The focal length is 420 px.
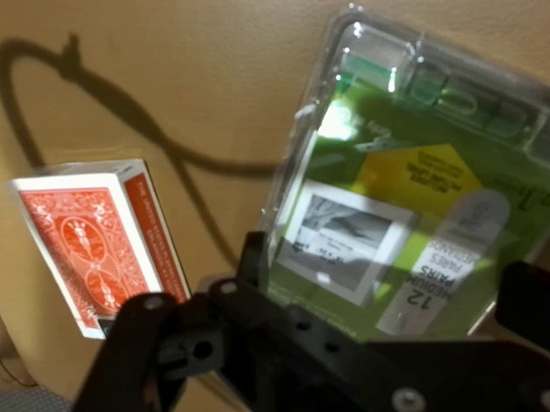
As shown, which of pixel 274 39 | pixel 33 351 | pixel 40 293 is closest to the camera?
pixel 274 39

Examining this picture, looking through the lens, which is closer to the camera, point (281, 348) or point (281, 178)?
point (281, 348)

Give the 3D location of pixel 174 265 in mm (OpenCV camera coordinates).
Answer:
(-49, 29, 211)

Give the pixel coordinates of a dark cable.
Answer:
[128,109]

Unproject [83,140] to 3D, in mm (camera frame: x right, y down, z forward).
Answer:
(-91, -31, 208)

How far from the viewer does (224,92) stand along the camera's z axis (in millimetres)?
168

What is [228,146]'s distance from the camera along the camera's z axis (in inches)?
6.99

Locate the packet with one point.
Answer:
(425,200)

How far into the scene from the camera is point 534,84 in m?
0.125

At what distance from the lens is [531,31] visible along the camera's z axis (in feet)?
0.393

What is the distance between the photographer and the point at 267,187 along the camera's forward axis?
0.585ft

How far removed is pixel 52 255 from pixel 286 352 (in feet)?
0.556

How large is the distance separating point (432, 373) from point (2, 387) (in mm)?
496

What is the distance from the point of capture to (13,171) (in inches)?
10.18

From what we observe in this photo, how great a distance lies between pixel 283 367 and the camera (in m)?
0.093

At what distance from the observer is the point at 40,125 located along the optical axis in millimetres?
217

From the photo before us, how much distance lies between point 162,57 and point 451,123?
11.4 cm

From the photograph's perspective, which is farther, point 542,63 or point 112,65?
point 112,65

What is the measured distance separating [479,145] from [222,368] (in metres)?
0.103

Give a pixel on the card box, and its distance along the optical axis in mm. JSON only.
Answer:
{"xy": [88, 245], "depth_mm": 200}
